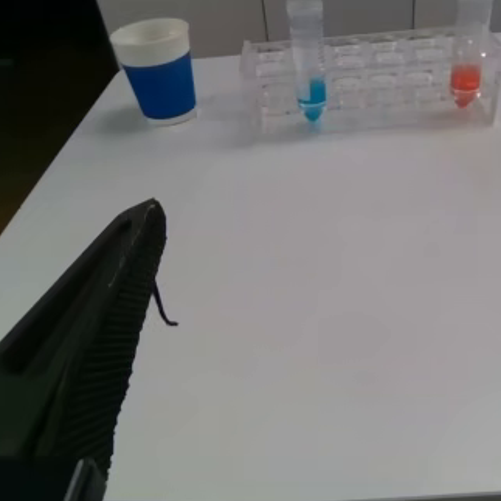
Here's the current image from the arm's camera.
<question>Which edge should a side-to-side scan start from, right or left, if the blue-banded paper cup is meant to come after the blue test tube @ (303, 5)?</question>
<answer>right</answer>
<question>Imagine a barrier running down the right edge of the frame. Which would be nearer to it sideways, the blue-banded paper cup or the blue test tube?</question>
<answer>the blue test tube</answer>
